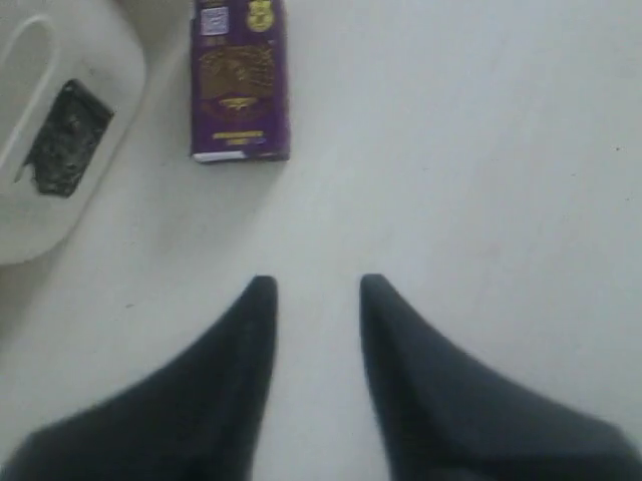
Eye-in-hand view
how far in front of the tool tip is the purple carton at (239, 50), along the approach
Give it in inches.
6.7 inches.
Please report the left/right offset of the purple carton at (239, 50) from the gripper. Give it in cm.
4.3 centimeters left.
